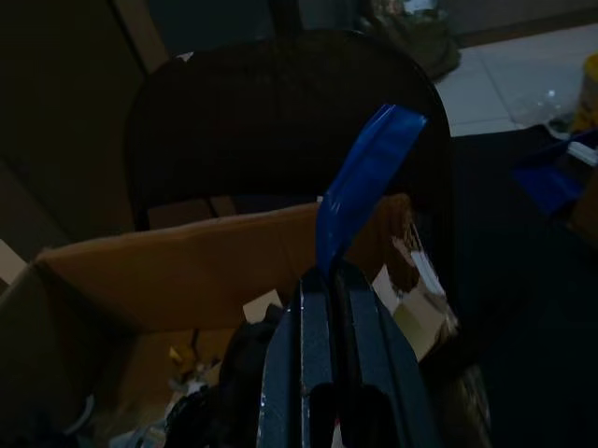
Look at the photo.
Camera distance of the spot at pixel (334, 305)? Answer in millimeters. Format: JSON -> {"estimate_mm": 88}
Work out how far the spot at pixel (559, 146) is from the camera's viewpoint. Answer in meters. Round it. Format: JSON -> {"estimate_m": 1.20}
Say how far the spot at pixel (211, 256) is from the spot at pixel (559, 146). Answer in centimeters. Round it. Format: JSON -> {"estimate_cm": 124}
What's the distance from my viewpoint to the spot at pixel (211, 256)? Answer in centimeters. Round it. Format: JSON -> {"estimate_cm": 41}
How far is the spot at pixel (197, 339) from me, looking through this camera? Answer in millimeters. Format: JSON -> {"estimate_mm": 493}
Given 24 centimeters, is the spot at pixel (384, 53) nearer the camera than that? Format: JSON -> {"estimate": false}
